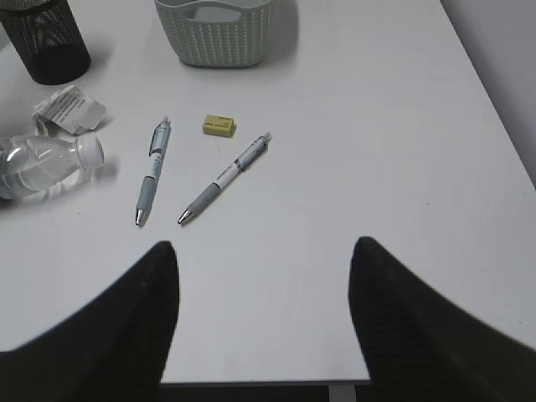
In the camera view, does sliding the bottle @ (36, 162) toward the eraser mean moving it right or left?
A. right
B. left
A
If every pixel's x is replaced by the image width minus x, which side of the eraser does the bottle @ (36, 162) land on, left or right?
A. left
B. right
B
